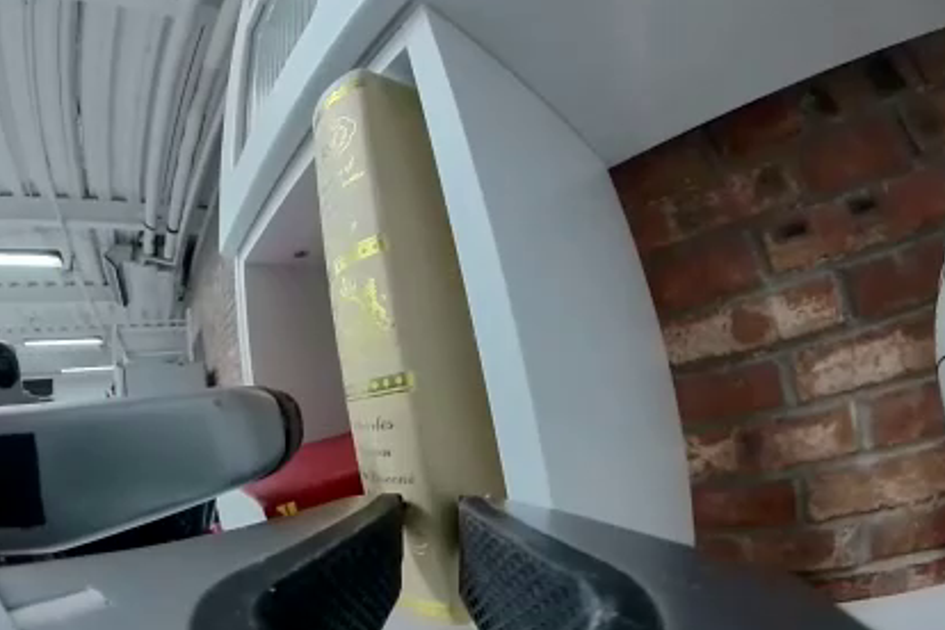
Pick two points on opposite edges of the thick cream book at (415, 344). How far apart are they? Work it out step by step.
True size: about 4.3 cm
Opposite edges: (342, 359), (472, 333)
Size in the image = sqrt((472 - 342)^2 + (359 - 333)^2) = 133 px
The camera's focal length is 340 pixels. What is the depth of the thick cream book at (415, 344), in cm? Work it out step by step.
Depth = focal length * true size / size in the image = 340 * 4.3 / 133 = 11.0 cm
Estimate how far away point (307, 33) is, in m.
0.170
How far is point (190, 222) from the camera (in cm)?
230.3
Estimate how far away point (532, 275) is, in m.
0.115
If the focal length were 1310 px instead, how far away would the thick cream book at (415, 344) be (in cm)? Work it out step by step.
Depth = focal length * true size / size in the image = 1310 * 4.3 / 133 = 42.4 cm
